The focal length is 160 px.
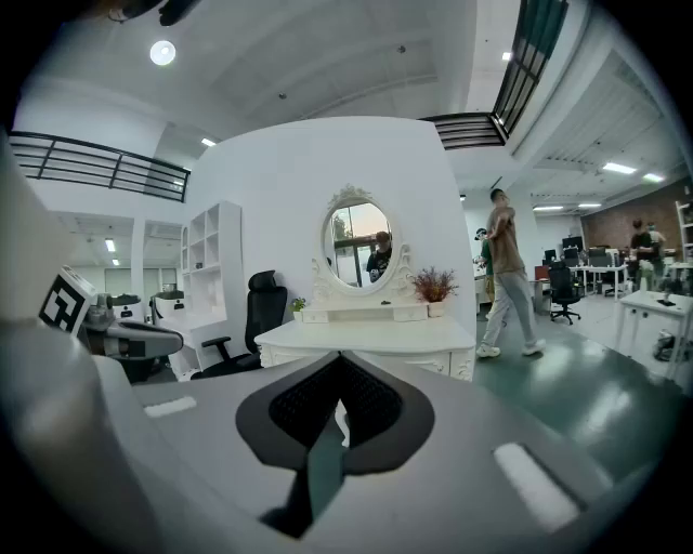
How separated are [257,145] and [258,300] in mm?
1686

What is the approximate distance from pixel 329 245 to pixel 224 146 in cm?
236.7

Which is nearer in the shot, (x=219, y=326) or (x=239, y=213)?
(x=219, y=326)

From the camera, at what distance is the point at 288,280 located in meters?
1.222

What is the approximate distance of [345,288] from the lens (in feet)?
3.347

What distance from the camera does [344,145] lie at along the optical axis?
1.023 metres

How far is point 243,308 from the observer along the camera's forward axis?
1.417 m

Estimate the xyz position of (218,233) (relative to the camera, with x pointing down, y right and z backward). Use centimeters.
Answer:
(-37.9, -119.7, -128.6)

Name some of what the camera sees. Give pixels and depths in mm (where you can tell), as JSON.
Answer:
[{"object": "table", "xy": [369, 338], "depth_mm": 657}, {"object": "person", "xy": [507, 269]}]

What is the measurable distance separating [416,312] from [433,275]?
0.696 ft

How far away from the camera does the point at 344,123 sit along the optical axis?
1.029 meters

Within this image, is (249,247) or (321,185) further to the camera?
(249,247)

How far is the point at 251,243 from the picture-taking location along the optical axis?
137.4 centimetres

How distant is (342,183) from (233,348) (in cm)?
163.3

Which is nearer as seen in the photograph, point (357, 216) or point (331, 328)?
point (331, 328)

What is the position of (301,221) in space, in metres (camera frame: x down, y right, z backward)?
(-0.394, -0.333, -1.179)

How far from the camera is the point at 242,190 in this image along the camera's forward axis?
4.786 ft

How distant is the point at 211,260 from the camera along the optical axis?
4.556ft
